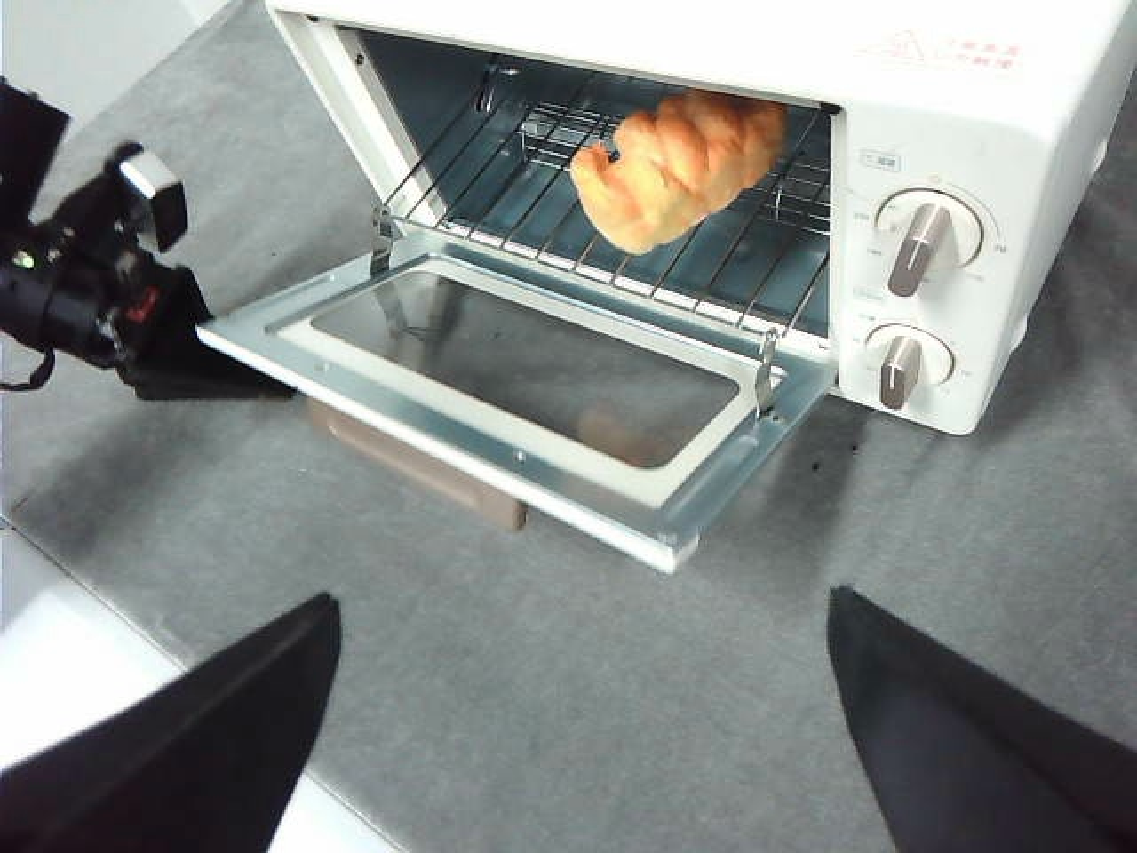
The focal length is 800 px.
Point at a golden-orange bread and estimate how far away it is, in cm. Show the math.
Position in the image: (693, 155)
Edge pixels: (656, 114), (716, 210)
Span in pixels = √((716 − 656)² + (210 − 114)²) = 113 px
Real span ≈ 5.2 cm
Distance from the camera = focal length × real span ÷ span in pixels = 800 × 5.2 ÷ 113 = 36.8 cm
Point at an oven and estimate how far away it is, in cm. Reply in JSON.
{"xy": [601, 382], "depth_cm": 47.7}
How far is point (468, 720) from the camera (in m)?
0.390
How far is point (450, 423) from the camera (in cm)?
36.6
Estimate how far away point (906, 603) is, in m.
0.369
